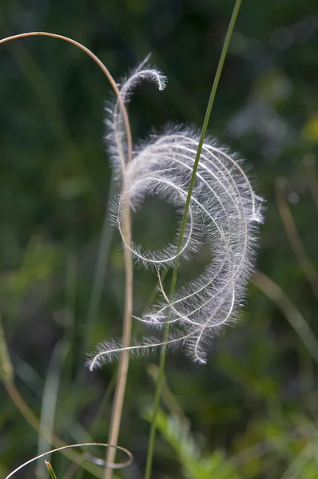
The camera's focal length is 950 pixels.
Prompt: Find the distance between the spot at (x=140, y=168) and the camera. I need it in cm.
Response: Maybe 53.9 cm.

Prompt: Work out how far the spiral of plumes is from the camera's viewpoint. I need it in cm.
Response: Depth: 47.5 cm.

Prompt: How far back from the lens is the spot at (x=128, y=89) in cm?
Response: Roughly 52.6 cm.

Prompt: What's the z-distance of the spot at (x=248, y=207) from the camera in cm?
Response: Close to 48.1 cm.

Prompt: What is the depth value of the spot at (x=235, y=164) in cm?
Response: About 48.5 cm from the camera.

